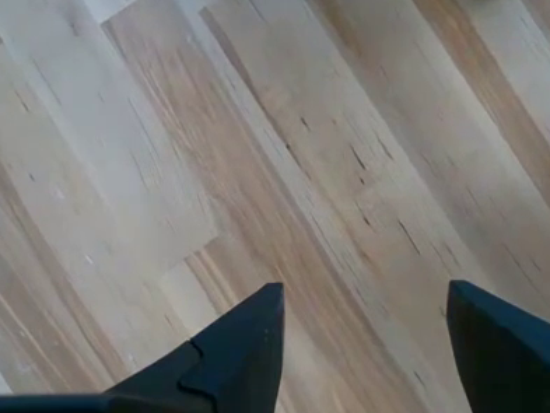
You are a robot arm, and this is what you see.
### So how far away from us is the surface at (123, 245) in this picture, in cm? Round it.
approx. 23 cm

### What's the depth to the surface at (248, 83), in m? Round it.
approx. 0.23 m

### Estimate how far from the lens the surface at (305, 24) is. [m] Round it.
approx. 0.23 m

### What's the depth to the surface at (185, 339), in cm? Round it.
approx. 22 cm

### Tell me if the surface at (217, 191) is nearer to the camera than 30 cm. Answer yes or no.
yes

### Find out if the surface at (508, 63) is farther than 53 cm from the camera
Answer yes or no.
no

